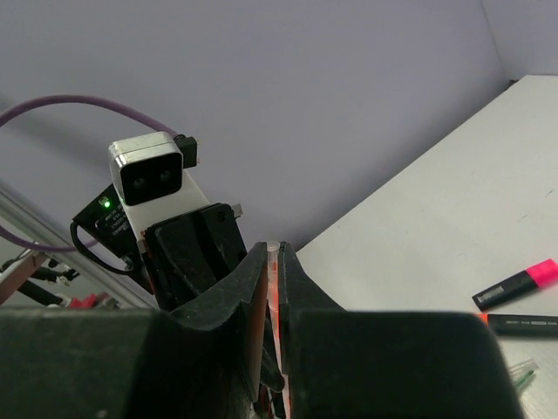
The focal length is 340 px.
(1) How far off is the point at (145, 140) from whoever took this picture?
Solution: ~22.7 cm
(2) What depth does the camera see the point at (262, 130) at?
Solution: ~71.9 cm
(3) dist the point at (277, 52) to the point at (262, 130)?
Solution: ~15.4 cm
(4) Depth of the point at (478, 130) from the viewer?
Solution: ~72.0 cm
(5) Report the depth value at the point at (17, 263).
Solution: ~90.6 cm
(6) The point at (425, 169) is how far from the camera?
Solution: ~73.3 cm
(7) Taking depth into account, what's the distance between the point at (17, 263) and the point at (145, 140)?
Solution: ~94.6 cm
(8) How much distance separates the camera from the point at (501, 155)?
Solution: ~62.3 cm
